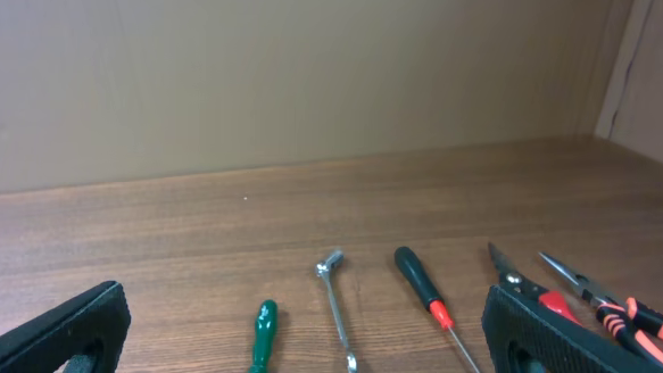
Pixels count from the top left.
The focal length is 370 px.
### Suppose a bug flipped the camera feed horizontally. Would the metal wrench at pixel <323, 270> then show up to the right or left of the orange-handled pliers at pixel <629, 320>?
Right.

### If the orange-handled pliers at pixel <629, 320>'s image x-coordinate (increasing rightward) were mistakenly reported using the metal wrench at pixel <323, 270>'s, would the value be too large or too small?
Too small.

